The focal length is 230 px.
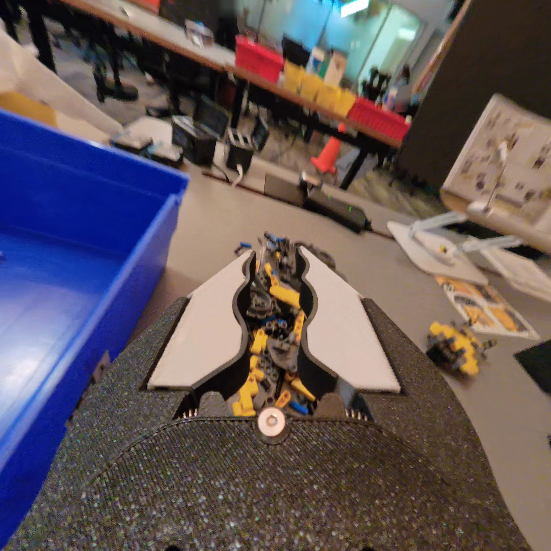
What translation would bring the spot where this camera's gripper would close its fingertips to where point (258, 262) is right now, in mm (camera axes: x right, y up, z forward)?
(-22, 3, 146)

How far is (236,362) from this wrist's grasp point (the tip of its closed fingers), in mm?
93

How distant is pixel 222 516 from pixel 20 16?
9.740ft

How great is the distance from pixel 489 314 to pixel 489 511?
534 mm

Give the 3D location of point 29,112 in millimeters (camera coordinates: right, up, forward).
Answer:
(-331, 219, 310)

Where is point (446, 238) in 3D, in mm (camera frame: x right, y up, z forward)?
(484, 106, 652)

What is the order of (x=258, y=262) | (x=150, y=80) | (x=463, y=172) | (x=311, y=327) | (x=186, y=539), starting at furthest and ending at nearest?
(x=150, y=80) → (x=463, y=172) → (x=258, y=262) → (x=311, y=327) → (x=186, y=539)

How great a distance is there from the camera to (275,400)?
0.629 ft

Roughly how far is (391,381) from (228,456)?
4.6 centimetres

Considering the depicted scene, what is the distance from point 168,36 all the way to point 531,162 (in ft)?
5.452

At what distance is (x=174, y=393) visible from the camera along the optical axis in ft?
0.201

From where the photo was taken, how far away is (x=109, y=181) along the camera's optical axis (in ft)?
0.623

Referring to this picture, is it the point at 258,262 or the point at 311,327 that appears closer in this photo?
the point at 311,327

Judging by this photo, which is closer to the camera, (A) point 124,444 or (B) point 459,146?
(A) point 124,444

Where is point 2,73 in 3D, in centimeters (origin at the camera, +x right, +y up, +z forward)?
(-30.6, 22.6, 25.9)

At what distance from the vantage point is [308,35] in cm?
408.0

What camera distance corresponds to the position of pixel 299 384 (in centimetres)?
20.0

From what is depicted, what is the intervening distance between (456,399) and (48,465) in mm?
169

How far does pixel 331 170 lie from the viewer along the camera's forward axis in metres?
3.010

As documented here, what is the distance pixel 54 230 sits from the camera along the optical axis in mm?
219

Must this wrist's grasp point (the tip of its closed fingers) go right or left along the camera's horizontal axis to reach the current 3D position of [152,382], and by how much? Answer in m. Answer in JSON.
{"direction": "left", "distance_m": 0.034}

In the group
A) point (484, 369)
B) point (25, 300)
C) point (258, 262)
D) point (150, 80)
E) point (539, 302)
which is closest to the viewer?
point (25, 300)

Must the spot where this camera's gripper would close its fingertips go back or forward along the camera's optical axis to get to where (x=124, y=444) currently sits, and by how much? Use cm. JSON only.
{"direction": "back", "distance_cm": 10.1}

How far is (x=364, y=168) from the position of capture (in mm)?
2055

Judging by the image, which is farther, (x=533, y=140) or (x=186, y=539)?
(x=533, y=140)

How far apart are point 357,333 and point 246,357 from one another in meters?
0.038

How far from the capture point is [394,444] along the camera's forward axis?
4.9 cm
